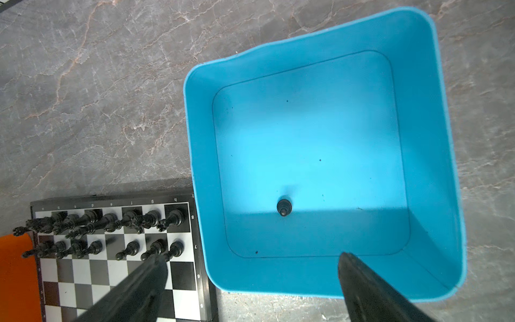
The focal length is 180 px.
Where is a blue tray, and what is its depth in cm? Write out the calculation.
Pixel: (432, 139)
Edge pixels: (193, 186), (453, 149)
Size in pixels = sqrt((453 - 193)**2 + (186 - 149)**2) = 263 px
Actual size ~ 18.4 cm
Distance = focal length * actual size / size in pixels = 180 * 18.4 / 263 = 12.6 cm
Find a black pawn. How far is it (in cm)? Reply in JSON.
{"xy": [284, 207], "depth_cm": 17.9}
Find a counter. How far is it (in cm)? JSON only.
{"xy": [97, 83], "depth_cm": 25.4}
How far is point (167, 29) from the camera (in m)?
0.226
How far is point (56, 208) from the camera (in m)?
0.254
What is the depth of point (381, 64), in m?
0.169
